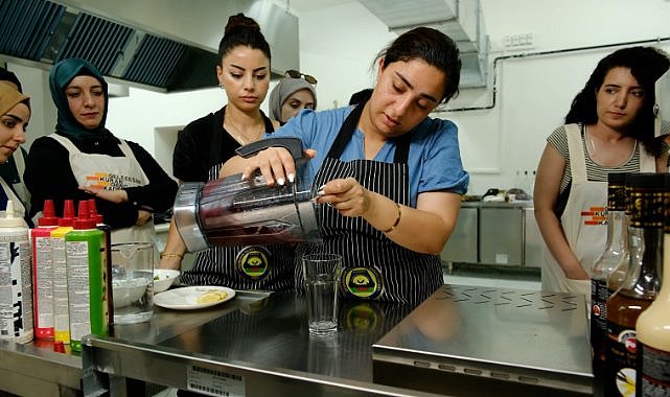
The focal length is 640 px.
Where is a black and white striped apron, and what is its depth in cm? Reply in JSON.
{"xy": [367, 241], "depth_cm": 152.0}
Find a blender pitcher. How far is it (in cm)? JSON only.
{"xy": [247, 208], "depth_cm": 132.2}
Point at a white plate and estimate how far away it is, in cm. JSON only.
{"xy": [190, 297], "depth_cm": 148.3}
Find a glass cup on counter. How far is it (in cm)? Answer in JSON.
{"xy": [322, 292], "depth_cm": 121.9}
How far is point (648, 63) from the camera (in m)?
2.016
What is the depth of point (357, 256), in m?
1.517
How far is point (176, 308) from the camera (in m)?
1.392
